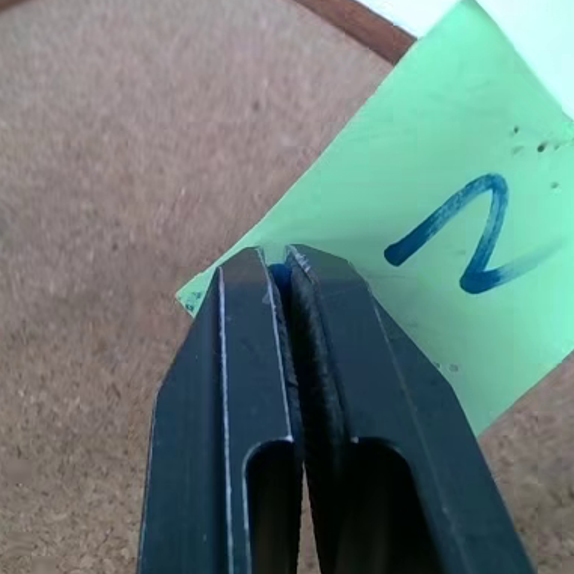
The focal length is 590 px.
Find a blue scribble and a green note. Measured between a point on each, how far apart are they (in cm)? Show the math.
Blue scribble: pixel (476, 279), depth ≈ 10.3 cm
Green note: pixel (497, 231), depth ≈ 10.2 cm
Difference in the image plane ≈ 0.9 cm
Depth difference = 10.3 - 10.2 = 0.1 cm
Straight-line distance = sqrt(difference in the image plane^2 + depth difference^2) = sqrt(0.9^2 + 0.1^2) = 0.9 cm
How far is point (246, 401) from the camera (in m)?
0.062
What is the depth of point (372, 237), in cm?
10.7
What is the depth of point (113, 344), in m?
0.162
